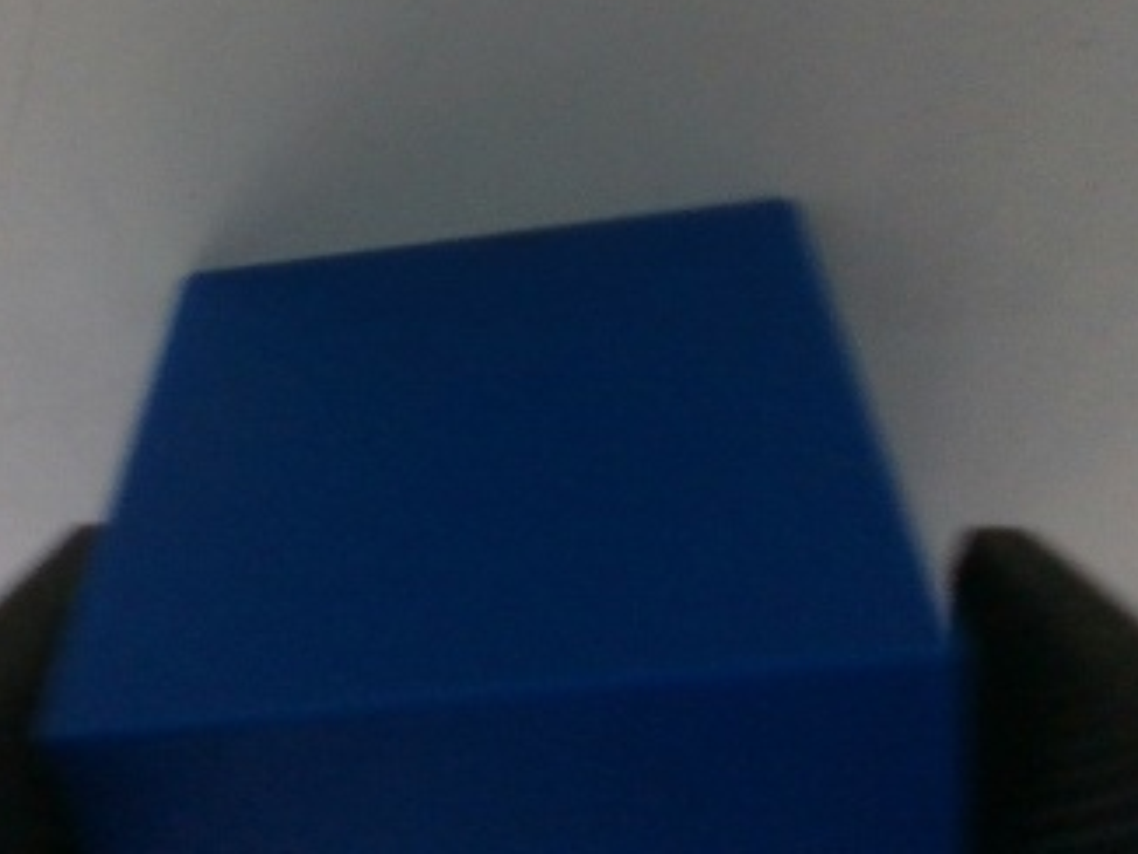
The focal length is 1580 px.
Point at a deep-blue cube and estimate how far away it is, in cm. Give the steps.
Pixel: (509, 610)
Endpoints: (110, 528), (905, 528)
Apparent size = 905 - 110 = 795 px
Actual size ~ 4.7 cm
Depth = focal length * actual size / apparent size = 1580 * 4.7 / 795 = 9.3 cm
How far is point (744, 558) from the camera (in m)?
0.088
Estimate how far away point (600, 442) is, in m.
0.099
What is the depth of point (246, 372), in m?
0.112
